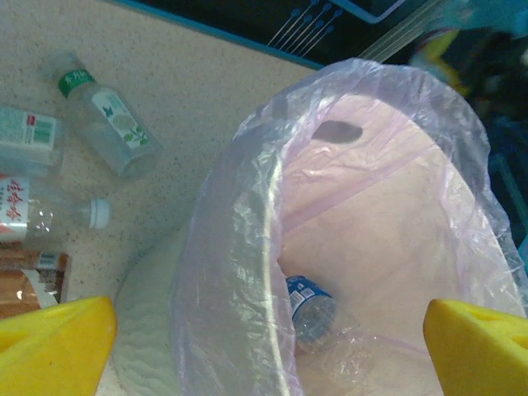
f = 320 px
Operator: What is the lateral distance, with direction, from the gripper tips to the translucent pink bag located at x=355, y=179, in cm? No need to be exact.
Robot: Should be 8 cm right.
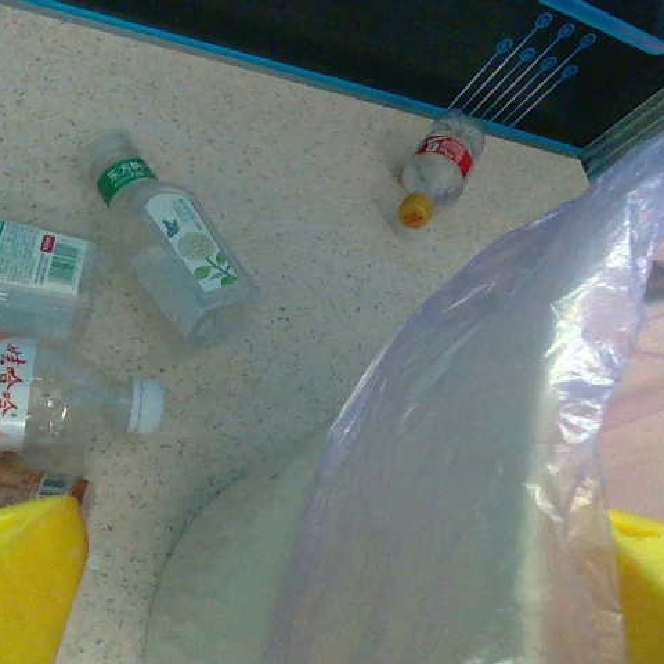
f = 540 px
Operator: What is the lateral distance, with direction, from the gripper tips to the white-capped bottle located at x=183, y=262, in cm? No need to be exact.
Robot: Should be 8 cm left.
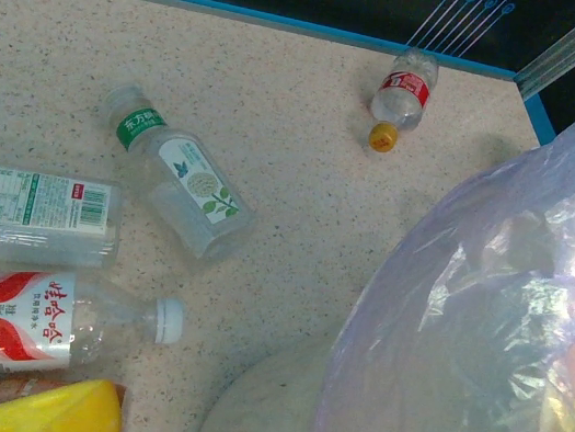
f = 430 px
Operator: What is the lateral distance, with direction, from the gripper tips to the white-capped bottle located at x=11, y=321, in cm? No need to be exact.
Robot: Should be 17 cm left.
